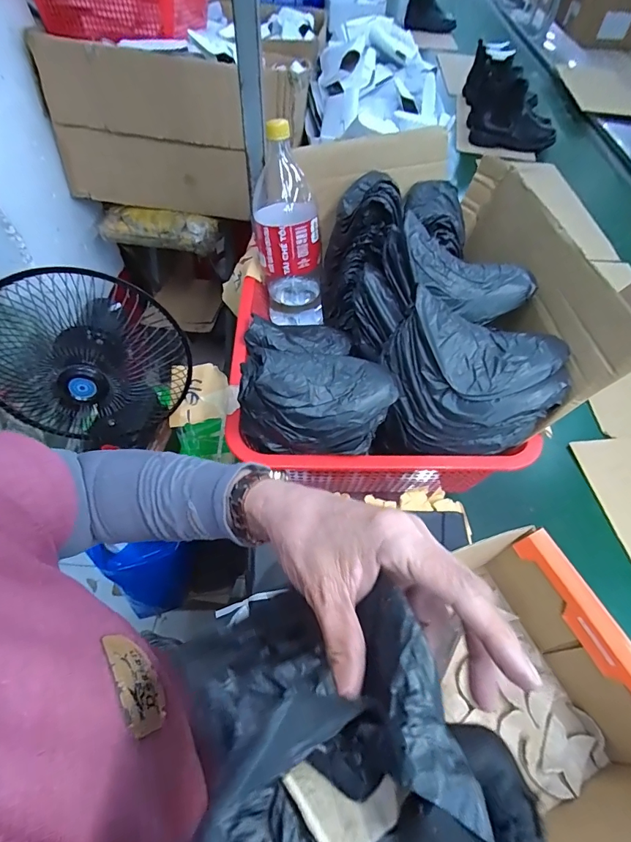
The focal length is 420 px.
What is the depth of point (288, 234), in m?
0.579
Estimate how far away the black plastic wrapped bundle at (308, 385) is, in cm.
43.4
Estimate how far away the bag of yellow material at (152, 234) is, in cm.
110.8
